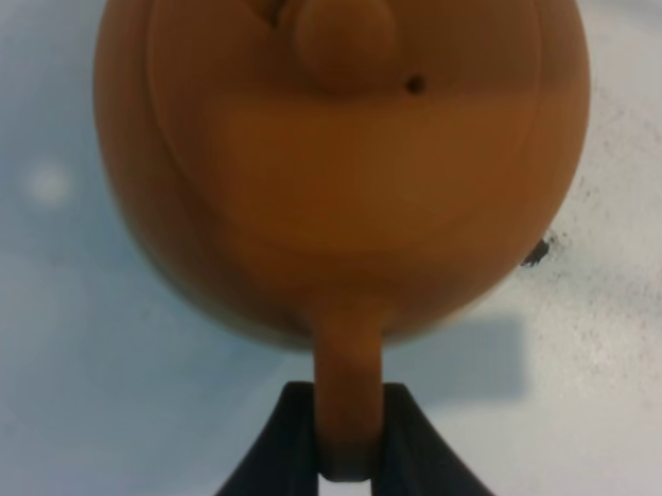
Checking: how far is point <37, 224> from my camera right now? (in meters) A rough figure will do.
0.16 meters.
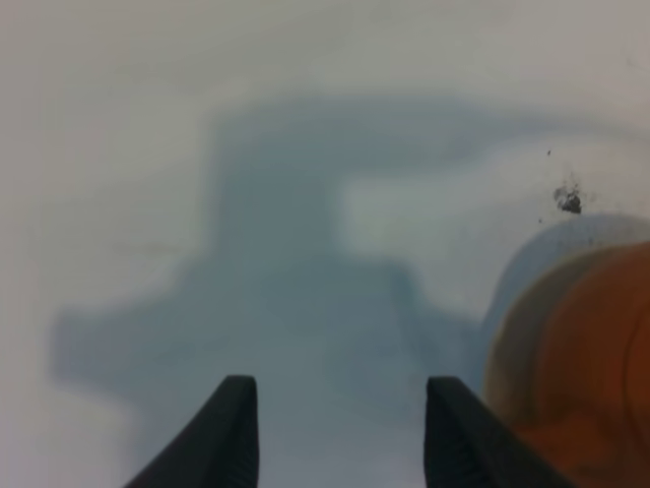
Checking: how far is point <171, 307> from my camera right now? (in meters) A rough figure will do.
0.23 meters.
